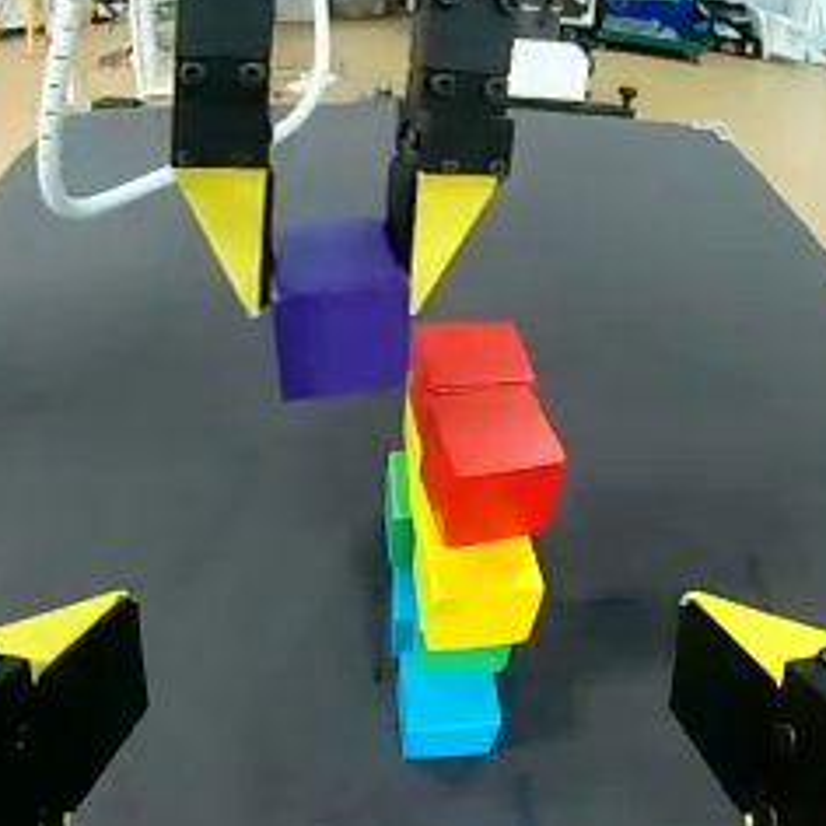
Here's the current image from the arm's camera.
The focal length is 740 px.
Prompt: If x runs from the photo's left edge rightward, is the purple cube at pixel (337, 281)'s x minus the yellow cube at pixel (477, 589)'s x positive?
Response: no

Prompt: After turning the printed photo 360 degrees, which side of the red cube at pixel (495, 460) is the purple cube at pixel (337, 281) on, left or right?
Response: left

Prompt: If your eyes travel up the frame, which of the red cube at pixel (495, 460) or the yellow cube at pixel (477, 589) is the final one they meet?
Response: the red cube

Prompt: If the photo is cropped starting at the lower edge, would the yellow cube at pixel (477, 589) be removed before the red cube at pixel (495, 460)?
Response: yes

